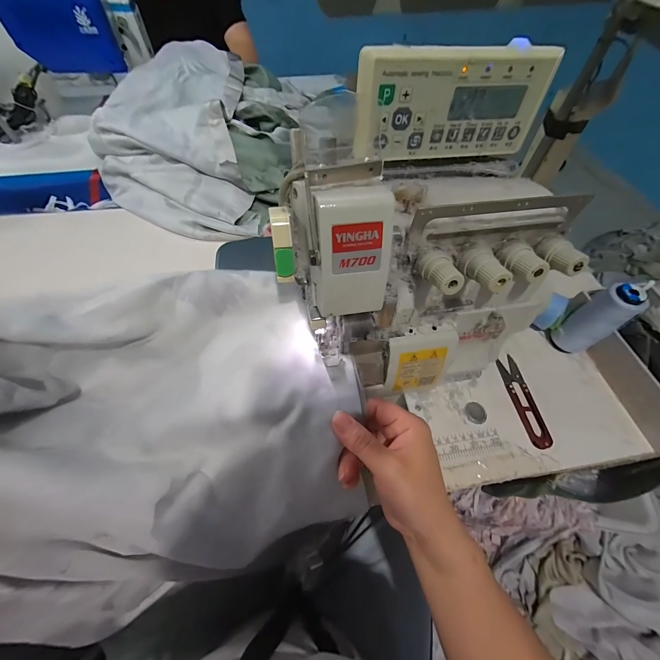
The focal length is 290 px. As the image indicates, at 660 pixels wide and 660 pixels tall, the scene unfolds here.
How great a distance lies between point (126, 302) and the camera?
10.08 inches

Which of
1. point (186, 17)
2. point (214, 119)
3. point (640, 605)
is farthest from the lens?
point (186, 17)

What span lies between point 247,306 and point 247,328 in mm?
22

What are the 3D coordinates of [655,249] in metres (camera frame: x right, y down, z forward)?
(1.526, -0.376, 1.361)

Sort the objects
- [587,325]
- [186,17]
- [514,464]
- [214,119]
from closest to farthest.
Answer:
1. [514,464]
2. [587,325]
3. [214,119]
4. [186,17]

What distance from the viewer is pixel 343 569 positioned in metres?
0.481

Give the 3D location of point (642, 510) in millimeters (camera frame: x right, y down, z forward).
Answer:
(742, 428, 689)

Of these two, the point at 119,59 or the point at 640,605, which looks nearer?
the point at 119,59

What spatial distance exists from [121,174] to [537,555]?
55.50 inches

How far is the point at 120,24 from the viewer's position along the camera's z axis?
26.70 inches

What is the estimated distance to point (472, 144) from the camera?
0.246 meters

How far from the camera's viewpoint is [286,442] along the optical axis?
239 mm

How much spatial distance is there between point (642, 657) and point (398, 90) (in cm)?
133.2

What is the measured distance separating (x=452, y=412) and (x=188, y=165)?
57.3 centimetres

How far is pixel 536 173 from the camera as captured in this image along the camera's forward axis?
1.667 ft

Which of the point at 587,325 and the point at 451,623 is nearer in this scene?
the point at 451,623

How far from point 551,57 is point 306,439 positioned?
0.340 meters

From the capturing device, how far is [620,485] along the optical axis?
0.396 metres

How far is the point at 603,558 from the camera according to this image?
0.795 metres

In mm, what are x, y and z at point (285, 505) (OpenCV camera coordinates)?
(-39, 153, 252)

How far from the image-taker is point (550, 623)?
2.599 feet

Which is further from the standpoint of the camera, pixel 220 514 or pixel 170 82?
pixel 170 82

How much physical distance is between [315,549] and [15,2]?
1.441 m
